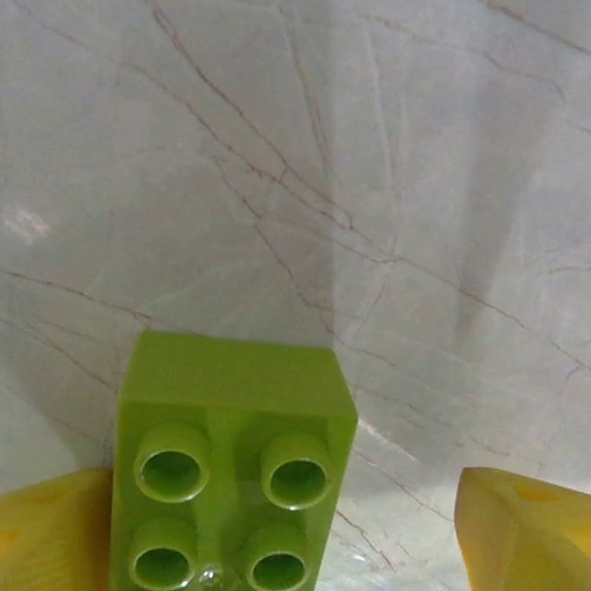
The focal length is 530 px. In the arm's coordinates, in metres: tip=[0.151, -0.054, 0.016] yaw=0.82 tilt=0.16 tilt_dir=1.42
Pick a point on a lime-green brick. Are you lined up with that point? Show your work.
Lime-green brick: pixel (230, 470)
Where the gripper would land: (287, 496)
Error right in the picture ≈ -0.010 m
Error up in the picture ≈ 0.021 m
Picture right, in the arm's axes = (cos(yaw), sin(yaw)) = (cos(0.82), sin(0.82)) = (0.682, 0.731)
Picture up, in the arm's axes = (-sin(yaw), cos(yaw)) = (-0.731, 0.682)
Move = error right × picture right + error up × picture up = -0.010 × (0.682, 0.731) + 0.021 × (-0.731, 0.682) = (-0.022, 0.007) m
New position = tip + move = (0.151, -0.054) + (-0.022, 0.007) = (0.129, -0.047) m
Distance to move = √((-0.022)² + 0.007²) = 0.023 m
Lined up (within 0.02 m)? 0.023 ≥ 0.02, so no
